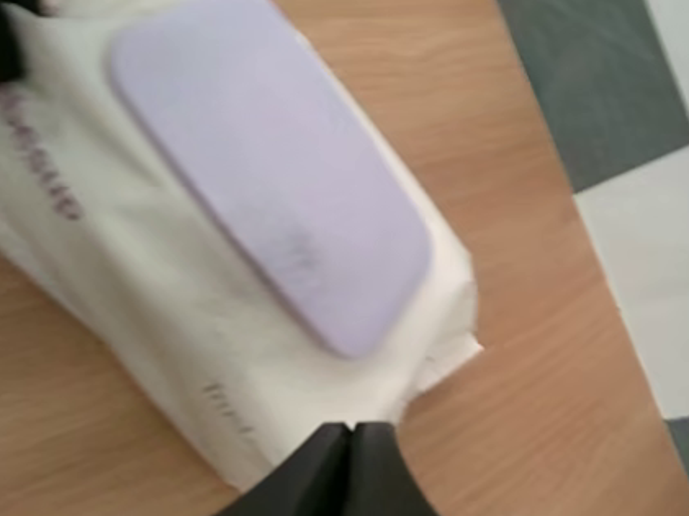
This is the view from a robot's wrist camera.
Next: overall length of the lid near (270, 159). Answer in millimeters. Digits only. 116
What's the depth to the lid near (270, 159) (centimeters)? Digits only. 19
